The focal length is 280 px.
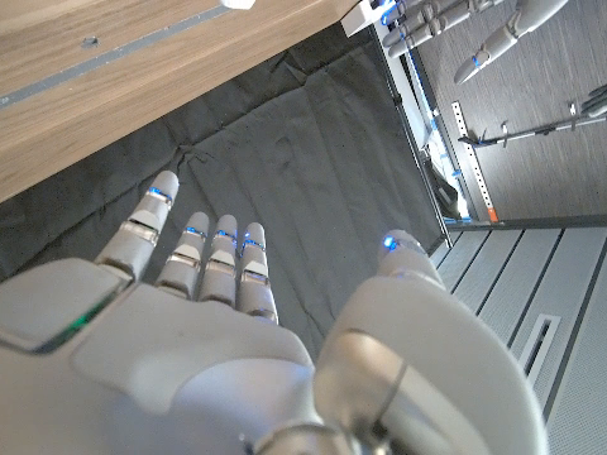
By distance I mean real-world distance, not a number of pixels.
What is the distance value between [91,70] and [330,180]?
674 millimetres

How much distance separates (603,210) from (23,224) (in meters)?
1.519

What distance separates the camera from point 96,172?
514mm

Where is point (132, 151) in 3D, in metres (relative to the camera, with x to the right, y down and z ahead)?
(-0.359, -0.148, 0.549)

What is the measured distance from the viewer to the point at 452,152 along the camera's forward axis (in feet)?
3.602

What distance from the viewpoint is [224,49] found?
0.399 m

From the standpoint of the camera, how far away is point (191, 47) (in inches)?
13.30

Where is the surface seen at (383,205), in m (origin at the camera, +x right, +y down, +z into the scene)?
(0.267, -0.069, 1.001)

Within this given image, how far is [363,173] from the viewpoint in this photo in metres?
0.938

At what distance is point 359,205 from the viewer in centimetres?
94.0

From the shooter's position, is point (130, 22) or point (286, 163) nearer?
point (130, 22)

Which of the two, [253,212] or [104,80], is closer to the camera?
[104,80]

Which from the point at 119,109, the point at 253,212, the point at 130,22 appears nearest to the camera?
the point at 130,22

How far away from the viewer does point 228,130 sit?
0.663 meters

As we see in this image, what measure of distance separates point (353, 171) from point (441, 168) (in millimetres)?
394

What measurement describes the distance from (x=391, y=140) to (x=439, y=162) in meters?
0.225

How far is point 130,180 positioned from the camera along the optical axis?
55.1 cm

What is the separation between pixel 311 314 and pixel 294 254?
7.57 inches

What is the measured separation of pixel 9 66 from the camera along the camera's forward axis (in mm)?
185

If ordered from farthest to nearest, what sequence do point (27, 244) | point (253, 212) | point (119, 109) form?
point (253, 212) → point (27, 244) → point (119, 109)

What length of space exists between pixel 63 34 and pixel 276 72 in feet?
1.942

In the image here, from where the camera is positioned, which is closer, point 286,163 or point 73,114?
point 73,114

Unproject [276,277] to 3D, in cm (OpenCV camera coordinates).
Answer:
(-8.1, 13.2, 78.9)
